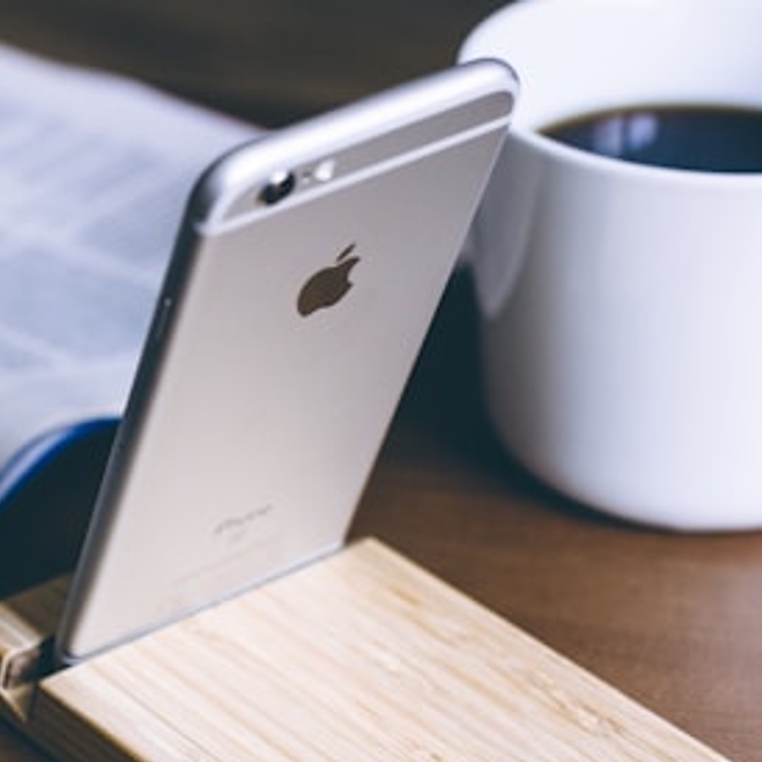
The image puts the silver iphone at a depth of 0.538 metres.
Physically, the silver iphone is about 0.125 metres in length.
